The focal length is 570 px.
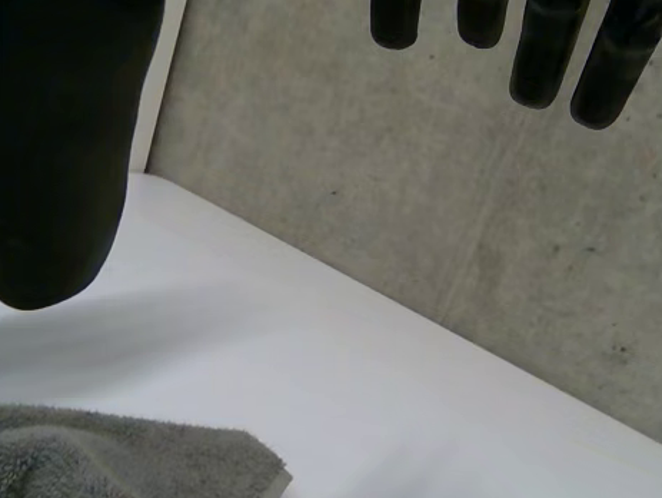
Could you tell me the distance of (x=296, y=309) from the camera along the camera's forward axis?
0.638 m

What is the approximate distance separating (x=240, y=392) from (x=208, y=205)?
1.643 feet

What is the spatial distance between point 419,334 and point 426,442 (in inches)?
8.92

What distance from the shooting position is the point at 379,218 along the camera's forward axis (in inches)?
30.19

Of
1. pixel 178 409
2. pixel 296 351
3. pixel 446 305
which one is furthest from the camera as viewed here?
pixel 446 305

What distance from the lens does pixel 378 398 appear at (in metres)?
0.510

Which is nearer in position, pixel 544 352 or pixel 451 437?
pixel 451 437

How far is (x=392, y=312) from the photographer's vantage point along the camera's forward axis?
72.3 centimetres

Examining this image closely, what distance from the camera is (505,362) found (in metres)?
0.684

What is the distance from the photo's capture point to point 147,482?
28.4cm

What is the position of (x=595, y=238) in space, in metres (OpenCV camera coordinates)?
(0.302, -0.012, 0.620)

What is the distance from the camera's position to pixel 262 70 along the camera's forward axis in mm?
849

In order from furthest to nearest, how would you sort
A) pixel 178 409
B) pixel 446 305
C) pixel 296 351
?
pixel 446 305 → pixel 296 351 → pixel 178 409

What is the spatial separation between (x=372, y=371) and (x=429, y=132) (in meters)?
0.325

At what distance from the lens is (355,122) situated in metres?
0.772

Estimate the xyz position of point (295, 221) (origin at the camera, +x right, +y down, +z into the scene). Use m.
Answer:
(-0.051, -0.042, 0.842)

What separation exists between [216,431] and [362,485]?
0.412ft

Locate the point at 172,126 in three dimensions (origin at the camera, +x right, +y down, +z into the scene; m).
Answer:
(-0.264, -0.205, 0.960)

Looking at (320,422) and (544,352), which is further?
(544,352)

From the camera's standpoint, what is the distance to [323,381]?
1.685 ft

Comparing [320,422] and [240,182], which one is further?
[240,182]

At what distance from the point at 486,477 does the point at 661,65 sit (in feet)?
1.502

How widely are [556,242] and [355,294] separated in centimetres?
26.2
